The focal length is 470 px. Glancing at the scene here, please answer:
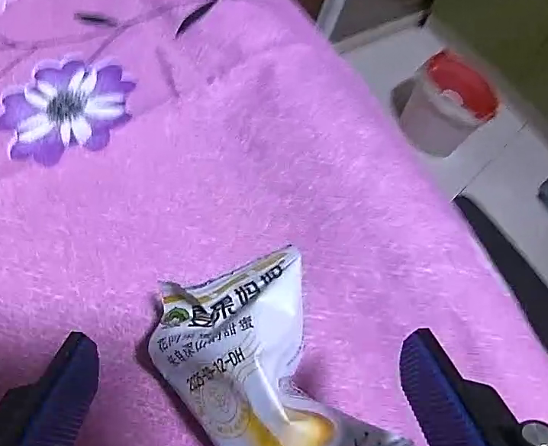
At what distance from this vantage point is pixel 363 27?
4.533ft

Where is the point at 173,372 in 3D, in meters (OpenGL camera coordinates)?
(-0.029, -0.044, -0.133)

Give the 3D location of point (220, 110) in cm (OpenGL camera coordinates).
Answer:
(-2.2, 4.8, -19.5)

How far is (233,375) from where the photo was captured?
121 mm

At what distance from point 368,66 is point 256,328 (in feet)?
4.70

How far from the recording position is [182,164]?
0.605 ft

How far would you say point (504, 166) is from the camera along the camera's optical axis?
136.6 centimetres

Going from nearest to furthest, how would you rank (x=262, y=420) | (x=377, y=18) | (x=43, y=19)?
(x=262, y=420), (x=43, y=19), (x=377, y=18)

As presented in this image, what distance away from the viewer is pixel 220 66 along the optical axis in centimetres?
20.3

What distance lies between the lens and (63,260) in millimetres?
157

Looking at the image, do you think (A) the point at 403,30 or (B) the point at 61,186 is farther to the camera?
(A) the point at 403,30

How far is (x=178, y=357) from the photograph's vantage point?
131 mm

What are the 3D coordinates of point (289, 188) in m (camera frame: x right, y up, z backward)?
(0.006, 0.013, -0.182)

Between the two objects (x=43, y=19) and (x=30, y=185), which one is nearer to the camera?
(x=30, y=185)

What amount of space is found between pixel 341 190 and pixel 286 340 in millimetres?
74

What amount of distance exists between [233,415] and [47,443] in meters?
0.06

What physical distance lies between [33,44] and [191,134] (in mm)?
104

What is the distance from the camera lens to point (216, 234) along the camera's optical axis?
17.3 centimetres

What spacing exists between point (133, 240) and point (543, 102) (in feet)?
5.21

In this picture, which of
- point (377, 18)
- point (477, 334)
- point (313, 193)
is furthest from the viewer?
point (377, 18)

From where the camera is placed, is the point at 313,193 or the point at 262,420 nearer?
the point at 262,420

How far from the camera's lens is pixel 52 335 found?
14.3 cm

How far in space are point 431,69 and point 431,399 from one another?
4.154 feet
